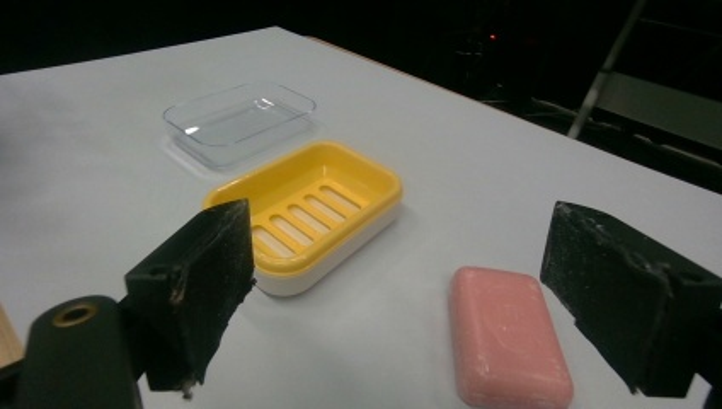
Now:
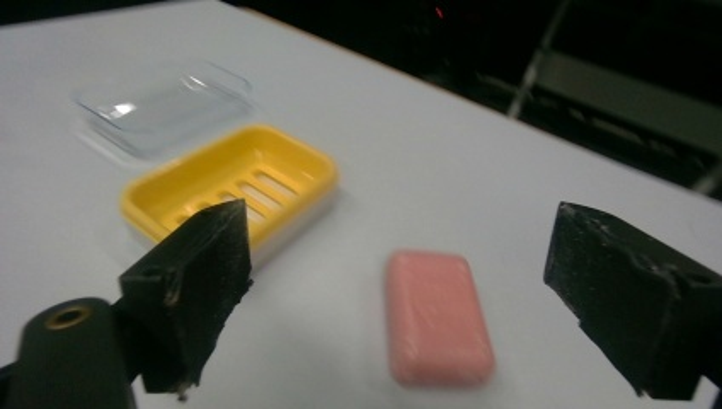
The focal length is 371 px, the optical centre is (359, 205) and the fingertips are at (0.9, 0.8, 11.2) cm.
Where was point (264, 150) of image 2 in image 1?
[330, 165]
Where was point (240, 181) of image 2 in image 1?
[308, 195]
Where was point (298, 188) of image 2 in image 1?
[362, 202]
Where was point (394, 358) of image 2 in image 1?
[462, 376]
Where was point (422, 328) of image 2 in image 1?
[492, 346]
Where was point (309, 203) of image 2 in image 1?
[372, 217]
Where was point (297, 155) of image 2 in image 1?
[361, 171]
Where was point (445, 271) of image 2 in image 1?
[515, 290]
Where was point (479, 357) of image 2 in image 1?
[555, 381]
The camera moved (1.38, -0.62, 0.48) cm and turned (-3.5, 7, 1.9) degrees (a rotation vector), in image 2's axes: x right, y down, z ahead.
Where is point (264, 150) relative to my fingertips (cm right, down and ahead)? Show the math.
Match in image 1: (330, 165)
Lens distortion: small
With the camera's turn undone = (330, 165) rotated by (3.5, -7, -1.9) degrees = (282, 143)
Disparity in x = 282 - 264 = 18 px
Pixels from centre = 282 - 359 = -77 px
Depth = (focal length × move right - pixels from centre × move ahead) / disparity = (371 × 1.38 - (-77) × 0.48) / 18 = (511.98 - (-36.96)) / 18 = 548.94 / 18 = 30.5 cm
Right of the camera = (x - centre x) × depth / focal length = (264 - 359) × 30.5 / 371 = -7.8 cm
Down from the camera = (y - centre y) × depth / focal length = (150 - 205) × 30.5 / 371 = -4.5 cm
From the fingertips = (right, down, depth) - fingertips = (-7.8, -4.5, 30.5) - (0.9, 0.8, 11.2) = (-8.7, -5.3, 19.3) cm
Is that point where the fingertips would close? no
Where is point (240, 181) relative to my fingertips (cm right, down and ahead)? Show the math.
Match in image 1: (308, 195)
Lens distortion: small
With the camera's turn undone = (308, 195) rotated by (3.5, -7, -1.9) degrees = (260, 174)
Disparity in x = 260 - 240 = 20 px
Pixels from centre = 260 - 359 = -99 px
Depth = (focal length × move right - pixels from centre × move ahead) / disparity = (371 × 1.38 - (-99) × 0.48) / 20 = (511.98 - (-47.52)) / 20 = 559.5 / 20 = 28.0 cm
Right of the camera = (x - centre x) × depth / focal length = (240 - 359) × 28.0 / 371 = -9.0 cm
Down from the camera = (y - centre y) × depth / focal length = (181 - 205) × 28.0 / 371 = -1.8 cm
From the fingertips = (right, down, depth) - fingertips = (-9.0, -1.8, 28.0) - (0.9, 0.8, 11.2) = (-9.9, -2.6, 16.8) cm
Is that point where the fingertips would close? no
